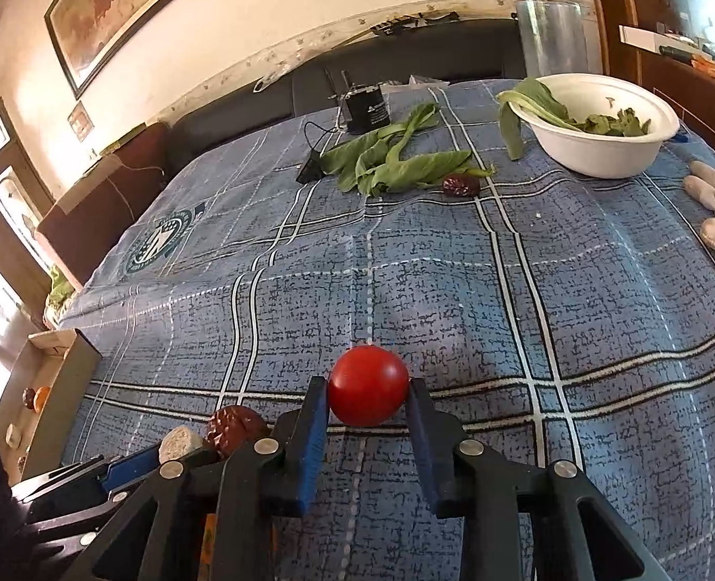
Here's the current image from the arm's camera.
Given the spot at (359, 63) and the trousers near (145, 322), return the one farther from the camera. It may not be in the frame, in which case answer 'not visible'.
not visible
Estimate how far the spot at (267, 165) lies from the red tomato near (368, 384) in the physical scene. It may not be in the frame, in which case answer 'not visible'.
approximately 0.370 m
